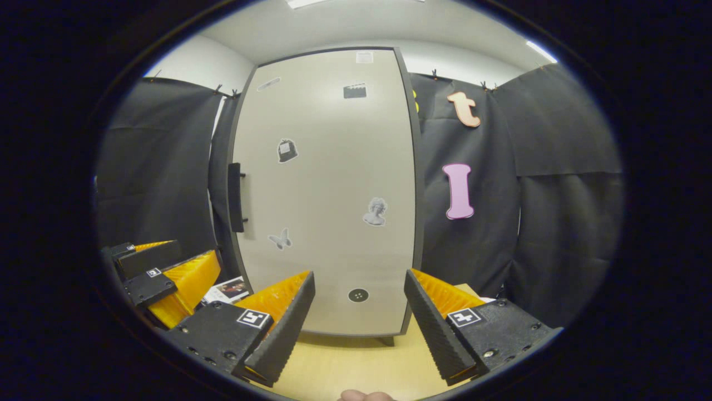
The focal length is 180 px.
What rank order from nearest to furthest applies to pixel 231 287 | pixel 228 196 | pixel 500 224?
1. pixel 228 196
2. pixel 231 287
3. pixel 500 224

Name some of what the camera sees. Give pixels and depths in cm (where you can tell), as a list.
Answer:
- tabletop [356,367]
- handle [235,198]: 27.5 cm

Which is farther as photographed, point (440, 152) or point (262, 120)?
point (440, 152)

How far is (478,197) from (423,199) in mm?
615

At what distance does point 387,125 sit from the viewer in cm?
27.6

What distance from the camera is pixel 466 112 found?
67.0 centimetres

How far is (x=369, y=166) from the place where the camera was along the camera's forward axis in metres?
0.29

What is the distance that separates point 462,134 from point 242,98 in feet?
2.96

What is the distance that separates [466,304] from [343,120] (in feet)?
1.07

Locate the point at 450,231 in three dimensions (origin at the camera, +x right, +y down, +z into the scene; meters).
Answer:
(0.424, 0.142, 0.725)

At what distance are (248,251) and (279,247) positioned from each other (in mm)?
83

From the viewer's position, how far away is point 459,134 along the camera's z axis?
2.312 feet

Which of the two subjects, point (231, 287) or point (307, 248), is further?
point (231, 287)

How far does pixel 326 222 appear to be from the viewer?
0.30 meters

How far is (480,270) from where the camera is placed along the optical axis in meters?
0.71

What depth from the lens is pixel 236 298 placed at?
46.5 centimetres

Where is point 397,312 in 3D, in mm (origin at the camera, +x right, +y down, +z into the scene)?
(87, 267, 313)

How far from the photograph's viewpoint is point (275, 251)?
0.31m
